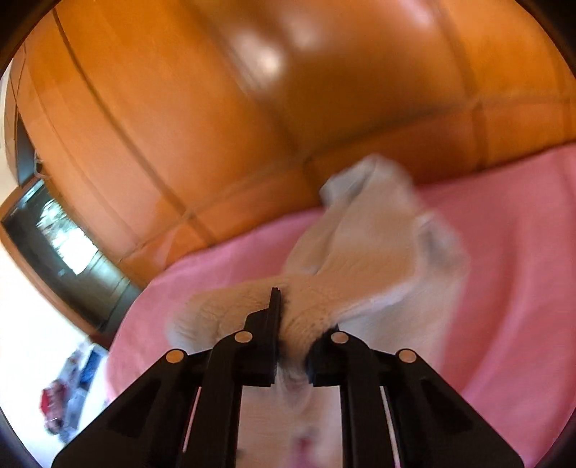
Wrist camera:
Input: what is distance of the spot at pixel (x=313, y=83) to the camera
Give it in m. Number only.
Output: 0.298
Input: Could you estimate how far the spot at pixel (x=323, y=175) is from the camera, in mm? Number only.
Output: 425
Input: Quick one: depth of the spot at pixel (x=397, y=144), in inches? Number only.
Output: 13.3
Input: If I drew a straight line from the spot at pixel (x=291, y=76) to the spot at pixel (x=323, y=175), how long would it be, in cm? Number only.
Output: 20.5
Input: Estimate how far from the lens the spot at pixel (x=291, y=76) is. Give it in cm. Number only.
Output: 29.5
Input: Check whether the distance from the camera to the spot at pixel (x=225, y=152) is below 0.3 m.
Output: No.
